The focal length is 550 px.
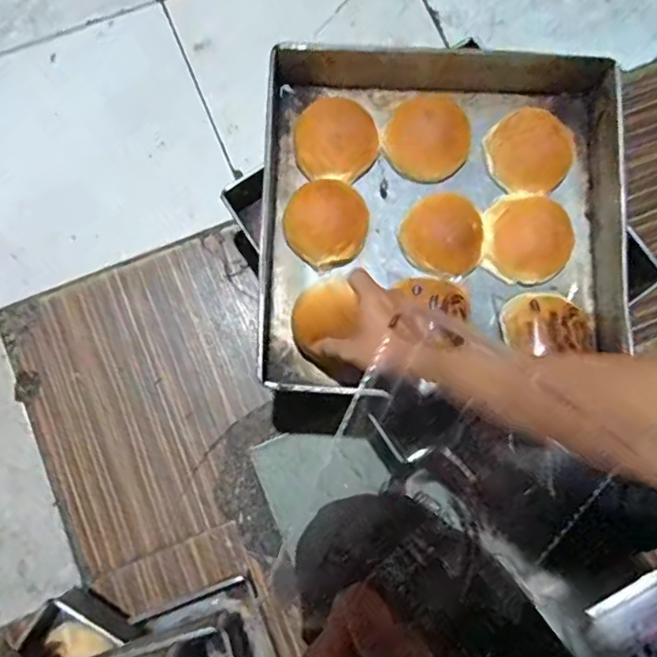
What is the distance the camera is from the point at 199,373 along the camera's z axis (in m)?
0.795

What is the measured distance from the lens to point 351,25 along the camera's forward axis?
2.950 feet

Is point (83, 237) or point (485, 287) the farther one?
point (83, 237)

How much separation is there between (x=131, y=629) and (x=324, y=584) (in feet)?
1.409

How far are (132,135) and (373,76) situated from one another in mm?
399

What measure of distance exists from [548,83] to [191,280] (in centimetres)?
54.5

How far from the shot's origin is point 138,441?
777 mm

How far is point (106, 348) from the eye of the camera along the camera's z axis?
0.797 meters

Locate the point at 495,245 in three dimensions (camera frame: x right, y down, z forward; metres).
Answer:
(0.209, -0.104, 0.699)

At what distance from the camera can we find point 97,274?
0.810 meters

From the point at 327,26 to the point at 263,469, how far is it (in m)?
0.716

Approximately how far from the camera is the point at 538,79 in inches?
27.38

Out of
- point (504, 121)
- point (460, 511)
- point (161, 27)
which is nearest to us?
point (504, 121)

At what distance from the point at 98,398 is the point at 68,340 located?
9.7 cm

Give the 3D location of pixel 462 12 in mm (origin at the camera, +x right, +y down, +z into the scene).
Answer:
(223, -530, 930)

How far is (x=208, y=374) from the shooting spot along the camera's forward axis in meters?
0.795

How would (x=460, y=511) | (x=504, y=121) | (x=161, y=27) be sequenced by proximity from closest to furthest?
(x=504, y=121) < (x=460, y=511) < (x=161, y=27)

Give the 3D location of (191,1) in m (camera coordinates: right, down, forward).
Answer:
(-0.229, -0.545, 0.906)

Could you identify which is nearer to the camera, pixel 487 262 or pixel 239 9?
pixel 487 262

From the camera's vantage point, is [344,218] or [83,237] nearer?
[344,218]

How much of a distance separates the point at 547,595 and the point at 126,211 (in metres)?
0.773

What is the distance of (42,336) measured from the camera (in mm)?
794

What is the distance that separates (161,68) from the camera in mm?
873
